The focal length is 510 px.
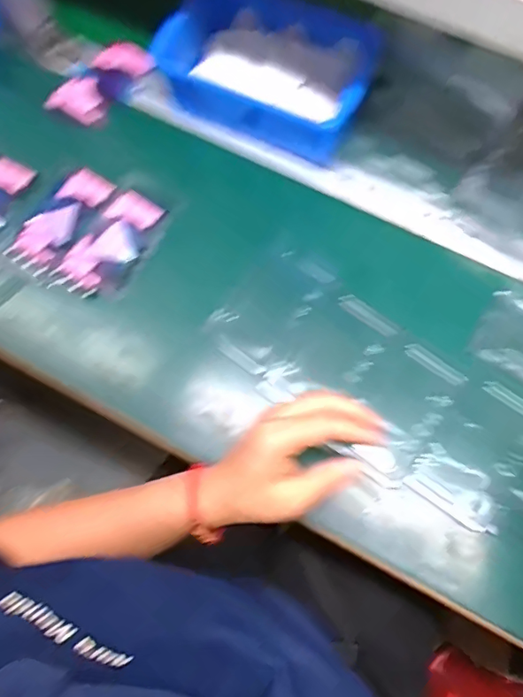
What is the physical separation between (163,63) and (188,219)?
0.15 metres

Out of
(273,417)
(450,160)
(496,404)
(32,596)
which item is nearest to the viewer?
(32,596)

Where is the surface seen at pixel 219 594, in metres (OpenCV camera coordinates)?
(-0.026, 0.155, 0.315)

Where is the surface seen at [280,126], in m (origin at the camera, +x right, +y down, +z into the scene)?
(0.020, -0.217, 0.509)

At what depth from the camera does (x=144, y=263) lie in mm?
528

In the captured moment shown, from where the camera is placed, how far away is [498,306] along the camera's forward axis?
47.0 cm

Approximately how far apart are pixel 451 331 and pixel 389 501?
0.547 ft

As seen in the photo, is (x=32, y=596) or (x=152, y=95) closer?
(x=32, y=596)

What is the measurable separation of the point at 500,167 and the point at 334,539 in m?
0.37

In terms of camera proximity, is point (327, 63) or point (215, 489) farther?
point (327, 63)

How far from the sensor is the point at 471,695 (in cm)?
84.3

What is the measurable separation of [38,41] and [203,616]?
1.968 feet

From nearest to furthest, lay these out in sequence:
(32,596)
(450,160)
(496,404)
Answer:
(32,596) < (496,404) < (450,160)

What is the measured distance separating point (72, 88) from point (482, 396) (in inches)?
21.55

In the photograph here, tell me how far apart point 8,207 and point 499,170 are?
49.0 centimetres

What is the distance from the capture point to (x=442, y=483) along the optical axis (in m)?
0.42

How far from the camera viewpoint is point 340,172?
52.2 centimetres

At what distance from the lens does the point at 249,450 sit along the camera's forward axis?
0.36 meters

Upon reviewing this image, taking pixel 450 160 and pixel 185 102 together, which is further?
pixel 185 102

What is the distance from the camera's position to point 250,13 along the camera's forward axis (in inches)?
22.53

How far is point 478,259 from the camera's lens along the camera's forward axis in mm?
497

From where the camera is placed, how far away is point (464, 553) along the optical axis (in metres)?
0.41

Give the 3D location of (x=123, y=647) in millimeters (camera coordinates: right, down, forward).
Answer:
(-69, 152, 255)
